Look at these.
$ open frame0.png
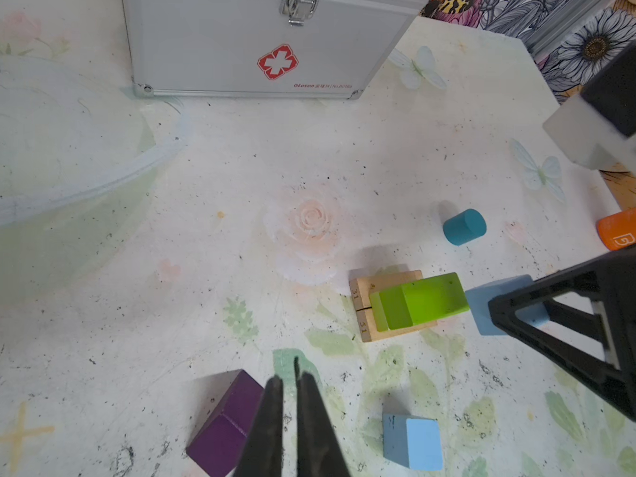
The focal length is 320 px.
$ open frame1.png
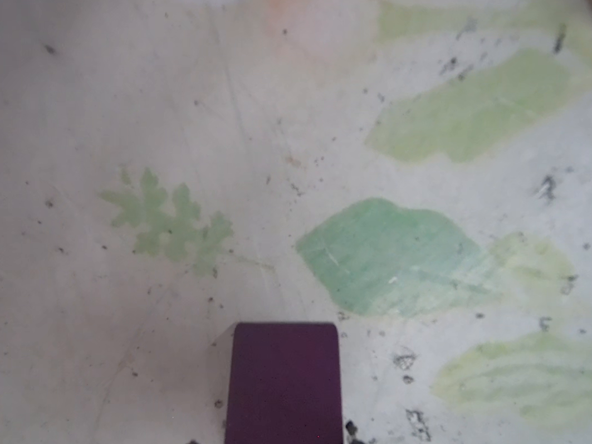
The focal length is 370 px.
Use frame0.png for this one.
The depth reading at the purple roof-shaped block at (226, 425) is 199mm.
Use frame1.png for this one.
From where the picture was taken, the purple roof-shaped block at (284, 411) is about 87mm away.
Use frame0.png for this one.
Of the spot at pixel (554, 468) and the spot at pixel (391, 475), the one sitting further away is the spot at pixel (554, 468).
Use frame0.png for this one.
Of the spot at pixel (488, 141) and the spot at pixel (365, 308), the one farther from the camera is the spot at pixel (488, 141).
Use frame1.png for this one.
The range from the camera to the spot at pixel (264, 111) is 93mm.
